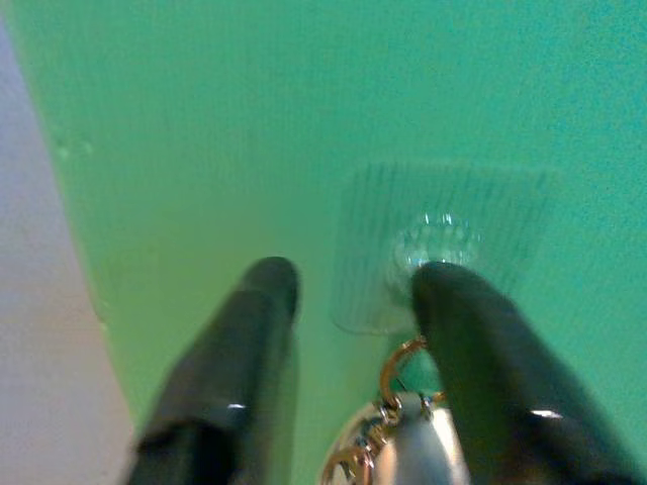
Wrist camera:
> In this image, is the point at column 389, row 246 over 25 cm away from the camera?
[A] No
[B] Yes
[A] No
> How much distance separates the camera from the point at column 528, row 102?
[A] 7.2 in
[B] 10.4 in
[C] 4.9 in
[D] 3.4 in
[D] 3.4 in
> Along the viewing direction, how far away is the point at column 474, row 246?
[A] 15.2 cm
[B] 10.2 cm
[B] 10.2 cm
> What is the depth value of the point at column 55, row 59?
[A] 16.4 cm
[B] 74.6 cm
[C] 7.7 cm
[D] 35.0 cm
[C] 7.7 cm
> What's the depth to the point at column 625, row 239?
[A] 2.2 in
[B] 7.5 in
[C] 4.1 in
[C] 4.1 in
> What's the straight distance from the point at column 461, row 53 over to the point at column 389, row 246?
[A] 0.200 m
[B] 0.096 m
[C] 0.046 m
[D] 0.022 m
[C] 0.046 m
